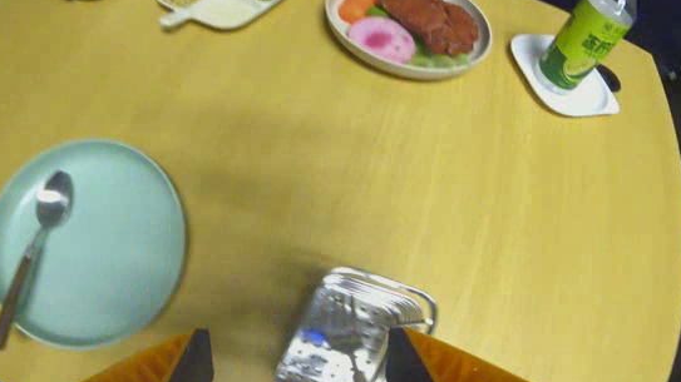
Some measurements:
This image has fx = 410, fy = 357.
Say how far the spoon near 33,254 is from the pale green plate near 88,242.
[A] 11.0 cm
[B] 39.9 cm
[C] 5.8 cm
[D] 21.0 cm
[C] 5.8 cm

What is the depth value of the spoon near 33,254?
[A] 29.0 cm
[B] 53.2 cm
[A] 29.0 cm

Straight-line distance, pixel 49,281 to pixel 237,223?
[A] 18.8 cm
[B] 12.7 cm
[A] 18.8 cm

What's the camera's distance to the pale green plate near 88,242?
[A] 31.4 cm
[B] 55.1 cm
[A] 31.4 cm

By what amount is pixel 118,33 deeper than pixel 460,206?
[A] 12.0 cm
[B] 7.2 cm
[B] 7.2 cm

